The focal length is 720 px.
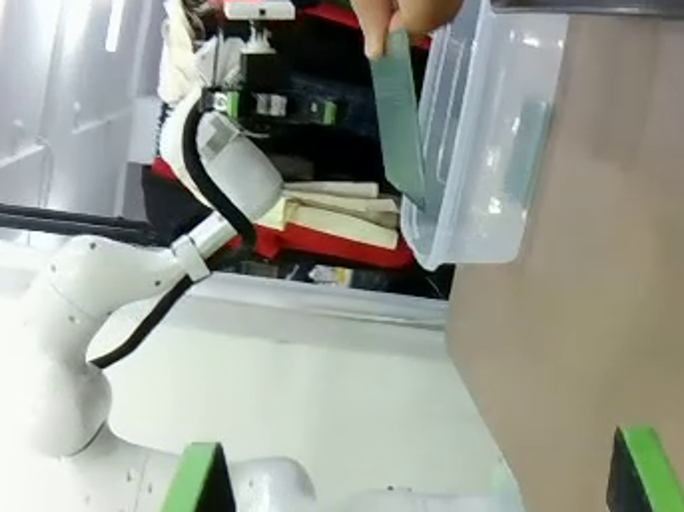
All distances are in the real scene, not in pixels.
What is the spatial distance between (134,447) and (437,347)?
1.312 meters

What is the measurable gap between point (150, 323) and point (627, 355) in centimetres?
67.4

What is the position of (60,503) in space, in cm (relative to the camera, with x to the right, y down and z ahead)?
(-91.7, 79.1, 211.2)

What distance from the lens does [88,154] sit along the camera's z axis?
5.128 metres

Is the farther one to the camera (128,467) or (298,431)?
(298,431)

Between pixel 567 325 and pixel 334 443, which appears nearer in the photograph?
pixel 567 325

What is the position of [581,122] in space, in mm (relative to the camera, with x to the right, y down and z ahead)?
(225, -127, 646)

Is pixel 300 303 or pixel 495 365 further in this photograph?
pixel 300 303

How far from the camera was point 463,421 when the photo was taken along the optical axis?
2.101 m

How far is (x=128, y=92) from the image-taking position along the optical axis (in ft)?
20.116

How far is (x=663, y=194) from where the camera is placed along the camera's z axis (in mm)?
490

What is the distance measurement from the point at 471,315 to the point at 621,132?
1.302ft

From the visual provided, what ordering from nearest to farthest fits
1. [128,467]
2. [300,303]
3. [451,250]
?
[451,250], [128,467], [300,303]

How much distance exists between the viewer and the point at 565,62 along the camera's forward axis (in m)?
0.697

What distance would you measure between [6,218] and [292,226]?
961mm

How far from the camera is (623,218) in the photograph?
0.546m

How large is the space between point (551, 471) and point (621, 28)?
404mm

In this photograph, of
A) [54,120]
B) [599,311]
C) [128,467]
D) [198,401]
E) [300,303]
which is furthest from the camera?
[54,120]

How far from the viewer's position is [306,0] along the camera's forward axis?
5.973 feet

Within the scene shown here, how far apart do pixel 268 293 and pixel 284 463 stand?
1.324 m

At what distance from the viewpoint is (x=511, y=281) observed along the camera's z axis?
2.579 feet

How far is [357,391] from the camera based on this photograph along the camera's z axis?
80.65 inches

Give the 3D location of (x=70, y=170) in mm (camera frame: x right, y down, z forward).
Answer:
(-1893, -585, 4750)
